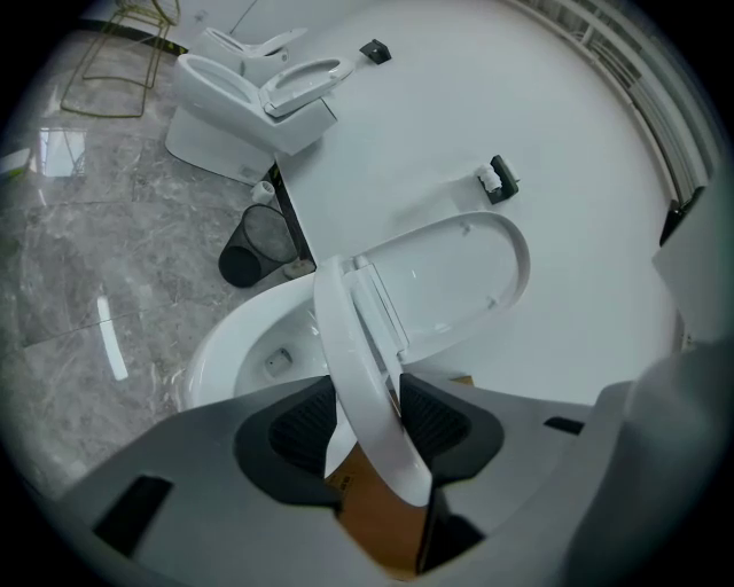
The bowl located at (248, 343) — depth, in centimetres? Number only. 21.2
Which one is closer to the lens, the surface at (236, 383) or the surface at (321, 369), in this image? surface at (236, 383)
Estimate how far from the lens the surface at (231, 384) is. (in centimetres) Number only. 16.9
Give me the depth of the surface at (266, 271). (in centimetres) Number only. 56.5
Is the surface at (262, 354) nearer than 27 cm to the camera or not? no
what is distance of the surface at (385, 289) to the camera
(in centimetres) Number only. 55.4
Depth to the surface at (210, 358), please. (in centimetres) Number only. 16.2
